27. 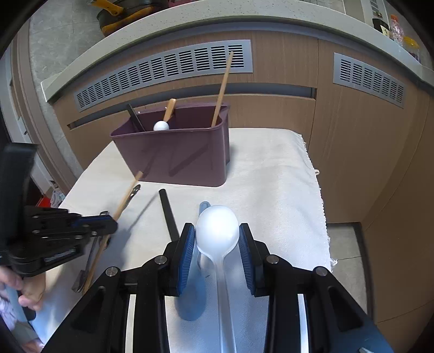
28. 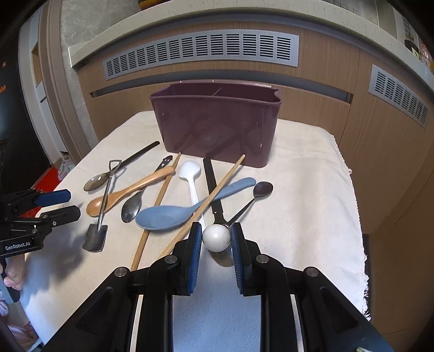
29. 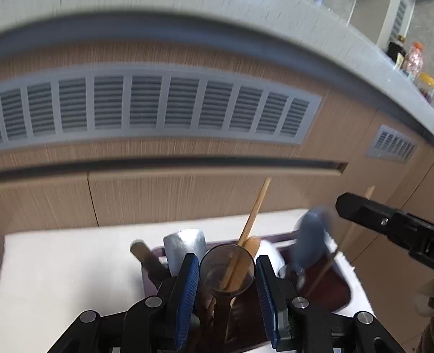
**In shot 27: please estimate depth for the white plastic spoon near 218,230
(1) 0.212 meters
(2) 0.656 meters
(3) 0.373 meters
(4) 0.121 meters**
(4)

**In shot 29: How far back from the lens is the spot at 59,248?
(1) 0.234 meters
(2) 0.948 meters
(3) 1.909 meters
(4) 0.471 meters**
(1)

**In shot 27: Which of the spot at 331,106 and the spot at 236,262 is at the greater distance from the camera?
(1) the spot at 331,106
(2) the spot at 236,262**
(1)

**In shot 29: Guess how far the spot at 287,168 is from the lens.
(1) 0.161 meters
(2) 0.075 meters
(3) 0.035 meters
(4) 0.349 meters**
(4)

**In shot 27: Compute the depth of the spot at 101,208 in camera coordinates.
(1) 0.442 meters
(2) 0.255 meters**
(2)

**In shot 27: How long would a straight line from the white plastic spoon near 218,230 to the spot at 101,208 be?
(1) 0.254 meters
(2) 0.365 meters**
(1)

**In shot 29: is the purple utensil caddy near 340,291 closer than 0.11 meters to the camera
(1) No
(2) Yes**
(1)

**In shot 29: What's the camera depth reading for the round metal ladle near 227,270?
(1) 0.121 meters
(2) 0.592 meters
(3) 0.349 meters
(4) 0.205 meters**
(1)

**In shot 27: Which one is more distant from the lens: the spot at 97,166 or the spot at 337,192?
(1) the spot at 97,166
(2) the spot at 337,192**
(2)

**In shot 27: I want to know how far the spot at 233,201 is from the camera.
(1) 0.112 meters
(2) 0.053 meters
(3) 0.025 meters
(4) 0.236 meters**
(4)

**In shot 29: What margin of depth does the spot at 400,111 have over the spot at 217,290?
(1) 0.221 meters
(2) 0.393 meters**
(1)

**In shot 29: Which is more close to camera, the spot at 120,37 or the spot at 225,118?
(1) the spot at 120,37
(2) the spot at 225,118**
(1)

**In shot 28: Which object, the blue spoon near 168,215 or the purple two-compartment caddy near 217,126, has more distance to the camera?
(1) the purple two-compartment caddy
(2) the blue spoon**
(1)

